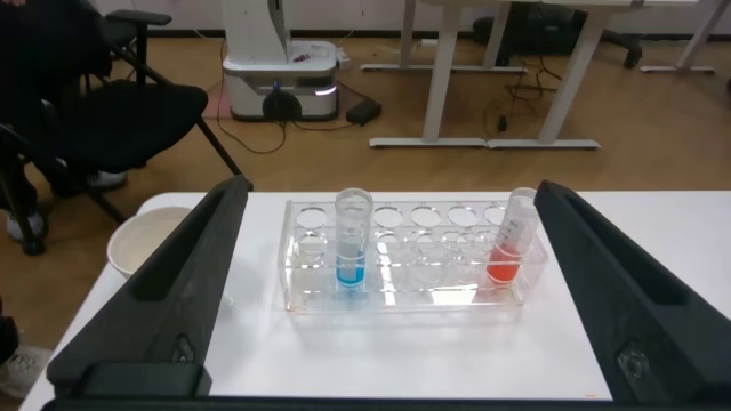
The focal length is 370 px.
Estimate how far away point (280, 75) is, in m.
1.844
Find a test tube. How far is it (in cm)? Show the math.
Location: (521, 220)
Opposite edges: (498, 231), (531, 242)
Apparent size = sqrt((531 - 498)**2 + (242 - 231)**2) = 35 px
Real size ~ 2.9 cm
Distance from the camera = focal length * real size / apparent size = 370 * 2.9 / 35 = 30.7 cm
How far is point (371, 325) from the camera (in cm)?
34.7
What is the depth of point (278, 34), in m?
1.773
